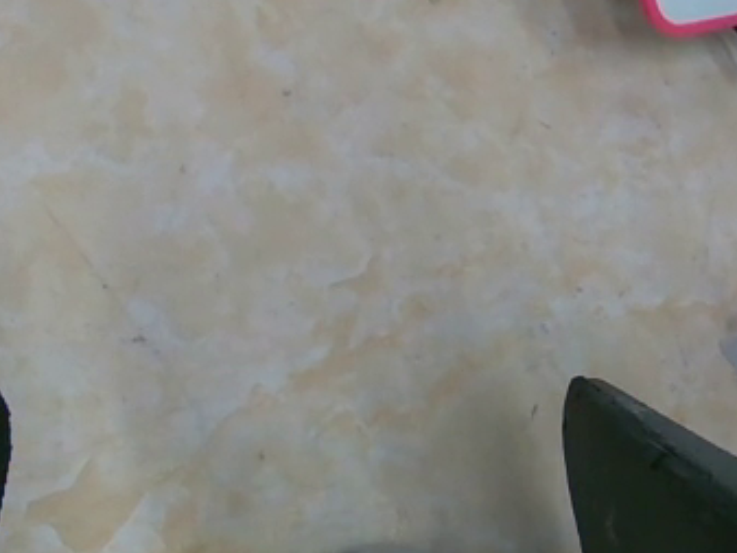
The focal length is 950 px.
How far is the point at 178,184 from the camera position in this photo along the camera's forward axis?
0.392 metres

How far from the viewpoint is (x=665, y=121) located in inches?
19.52

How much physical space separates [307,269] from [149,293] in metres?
0.067

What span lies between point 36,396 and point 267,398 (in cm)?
8.9

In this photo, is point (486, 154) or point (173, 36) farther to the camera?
point (486, 154)

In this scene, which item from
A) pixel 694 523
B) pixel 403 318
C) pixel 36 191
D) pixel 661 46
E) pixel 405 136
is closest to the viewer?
pixel 694 523

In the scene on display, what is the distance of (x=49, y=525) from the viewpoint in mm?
328

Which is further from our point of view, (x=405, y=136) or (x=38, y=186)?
(x=405, y=136)

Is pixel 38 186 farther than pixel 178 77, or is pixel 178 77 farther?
pixel 178 77

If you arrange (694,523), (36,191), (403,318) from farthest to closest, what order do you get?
(403,318) → (36,191) → (694,523)

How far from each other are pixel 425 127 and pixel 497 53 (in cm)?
6.3

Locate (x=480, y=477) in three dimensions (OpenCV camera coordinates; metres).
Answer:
(0.045, 0.082, 0.392)

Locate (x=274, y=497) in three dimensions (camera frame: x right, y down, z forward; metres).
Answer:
(-0.037, 0.085, 0.360)

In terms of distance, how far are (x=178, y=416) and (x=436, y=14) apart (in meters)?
0.239

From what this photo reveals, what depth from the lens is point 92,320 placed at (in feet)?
1.179

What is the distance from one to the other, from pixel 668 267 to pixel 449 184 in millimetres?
115

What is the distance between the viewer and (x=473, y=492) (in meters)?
0.388

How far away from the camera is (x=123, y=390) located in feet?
1.162

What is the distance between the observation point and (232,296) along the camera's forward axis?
38.3 centimetres

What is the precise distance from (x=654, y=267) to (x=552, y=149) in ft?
0.243

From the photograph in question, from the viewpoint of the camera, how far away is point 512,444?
40.3 cm

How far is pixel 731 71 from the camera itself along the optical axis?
0.525 metres

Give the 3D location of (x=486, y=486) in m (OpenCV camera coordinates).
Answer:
(0.047, 0.086, 0.391)
